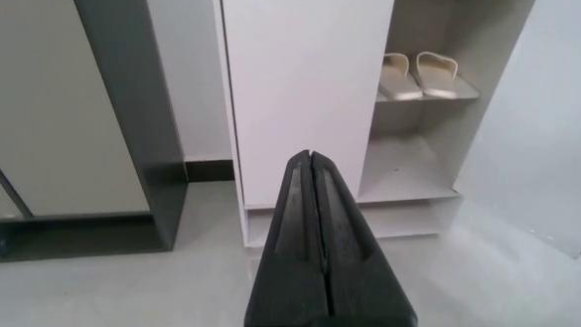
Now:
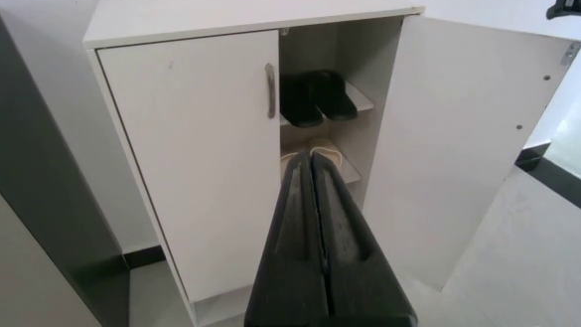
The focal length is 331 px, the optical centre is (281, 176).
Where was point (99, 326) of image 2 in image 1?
[148, 210]
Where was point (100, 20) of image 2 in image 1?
out of view
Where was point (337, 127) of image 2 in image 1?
[455, 33]
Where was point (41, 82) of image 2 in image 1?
out of view
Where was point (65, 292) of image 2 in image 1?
[119, 149]
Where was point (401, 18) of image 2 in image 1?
out of view
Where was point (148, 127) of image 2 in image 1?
out of view
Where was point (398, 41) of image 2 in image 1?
out of view
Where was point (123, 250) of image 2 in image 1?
[185, 158]
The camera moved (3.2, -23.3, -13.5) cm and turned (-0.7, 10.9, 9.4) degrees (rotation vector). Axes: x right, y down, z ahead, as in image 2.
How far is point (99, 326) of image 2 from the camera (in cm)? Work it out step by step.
In image 1: (148, 210)
Lens distortion: small
Without the rotation = (148, 210) rotated by (0.7, -10.9, -9.4) degrees = (77, 238)
Parallax in y = 238 - 326 = -88 px
Pixels from centre = 238 - 176 = 62 px
Depth = (focal length * move down - pixels from centre * move ahead) / parallax = (331 * (-23.3) - 62 * (-13.5)) / (-88) = (-7712.3 - (-837)) / (-88) = -6875.3 / (-88) = 78.1 cm
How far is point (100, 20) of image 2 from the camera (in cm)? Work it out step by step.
In image 1: out of view, so can't triangulate
Estimated depth ≈ 48.5 cm
